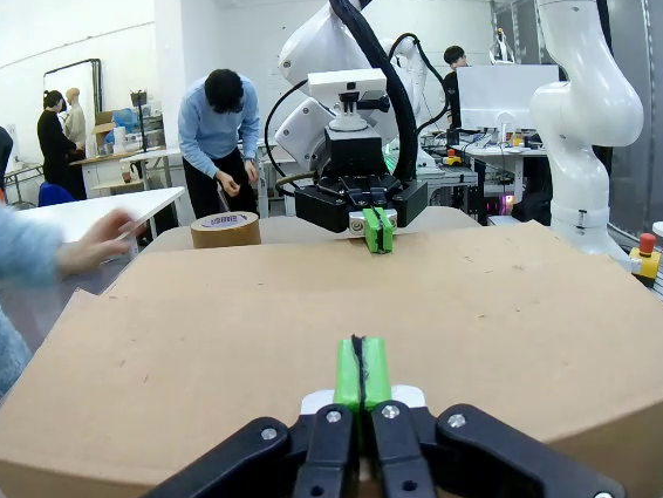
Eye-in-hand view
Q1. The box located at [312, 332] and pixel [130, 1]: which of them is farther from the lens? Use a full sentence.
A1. Of the box located at [312, 332] and pixel [130, 1], the camera is farther from pixel [130, 1].

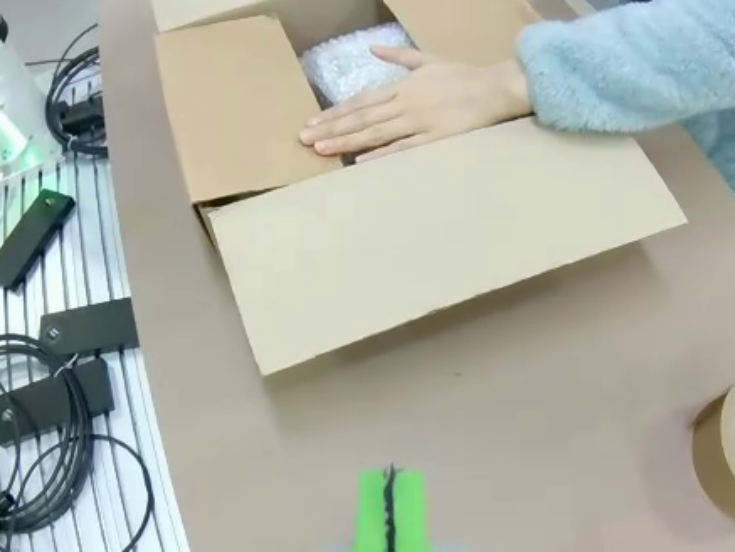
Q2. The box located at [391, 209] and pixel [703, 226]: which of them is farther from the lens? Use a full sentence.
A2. Of the box located at [391, 209] and pixel [703, 226], the camera is farther from pixel [703, 226].

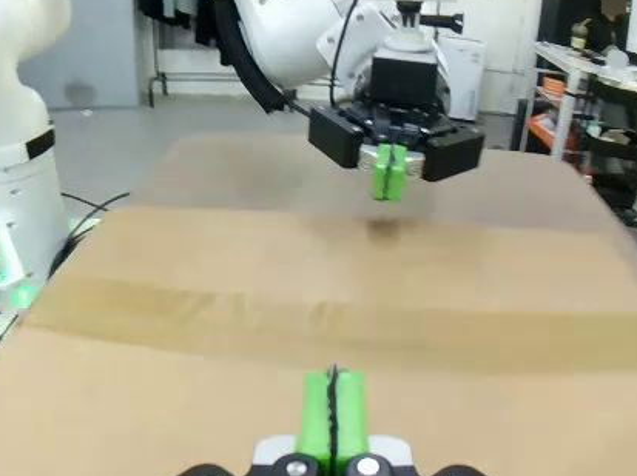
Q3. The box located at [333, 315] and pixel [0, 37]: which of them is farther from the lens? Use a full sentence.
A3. Of the box located at [333, 315] and pixel [0, 37], the camera is farther from pixel [0, 37].

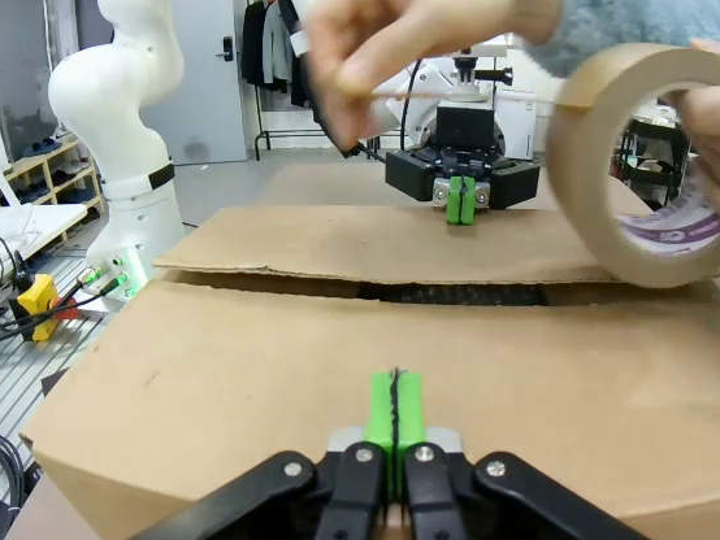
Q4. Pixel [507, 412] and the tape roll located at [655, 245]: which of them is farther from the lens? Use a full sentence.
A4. Of pixel [507, 412] and the tape roll located at [655, 245], the camera is farther from the tape roll located at [655, 245].

